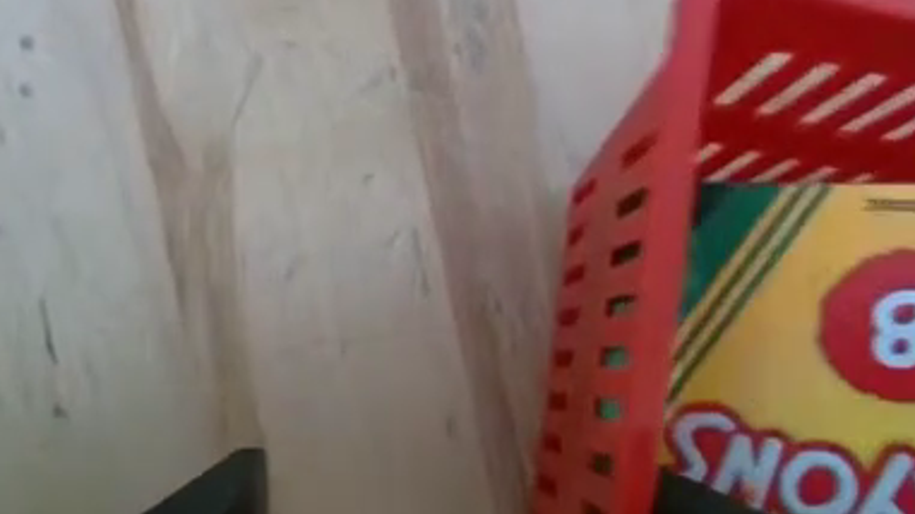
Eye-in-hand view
Please say distance from gripper finger tip until the crayon box at pixel <887, 428>. Roughly is fine.

6 centimeters

